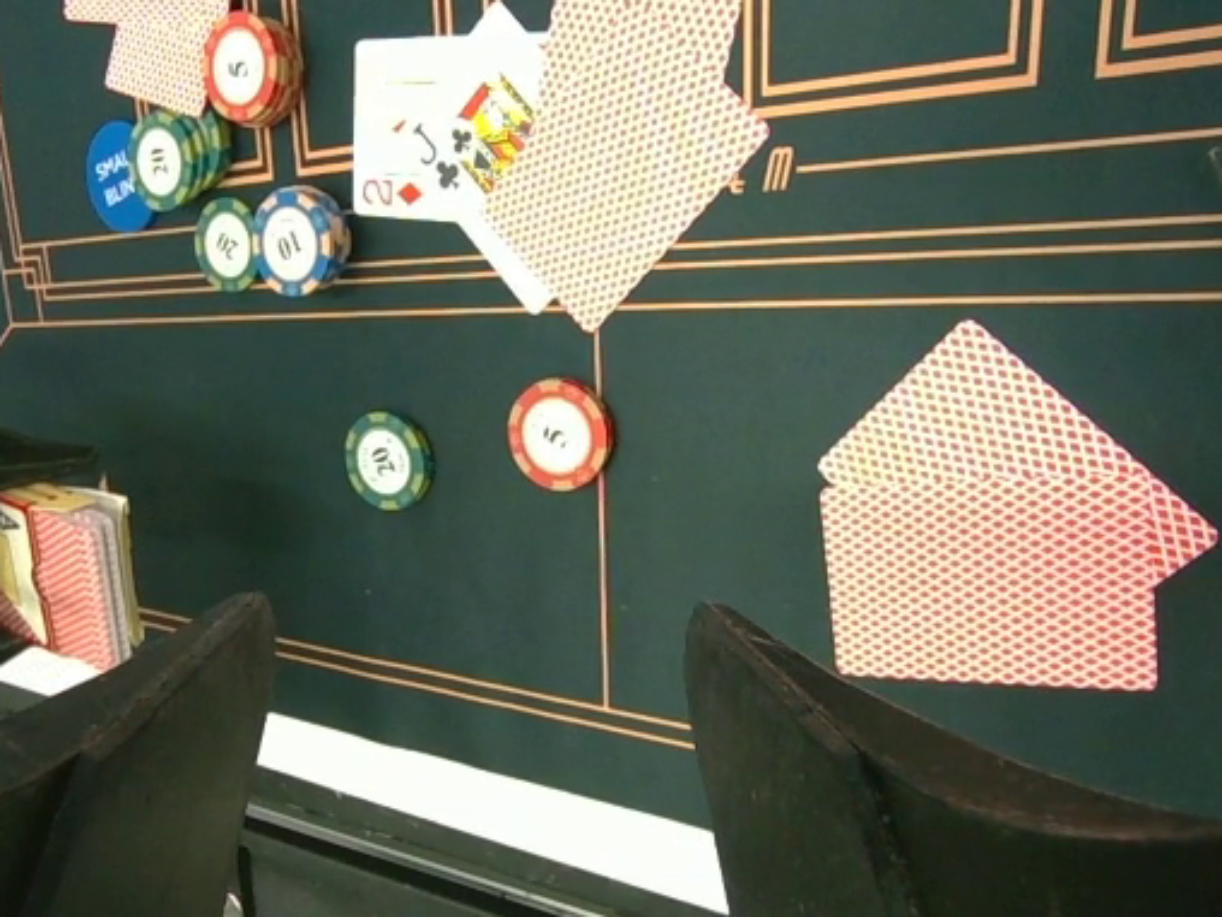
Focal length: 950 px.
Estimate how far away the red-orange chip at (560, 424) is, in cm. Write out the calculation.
True size: about 4.0 cm
Edge pixels: (560, 379), (560, 489)
Size in pixels = 489 - 379 = 110 px
Distance = focal length * true size / size in pixels = 950 * 4.0 / 110 = 34.5 cm
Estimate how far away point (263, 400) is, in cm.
41.9
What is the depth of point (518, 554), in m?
0.367
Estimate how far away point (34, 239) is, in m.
0.478
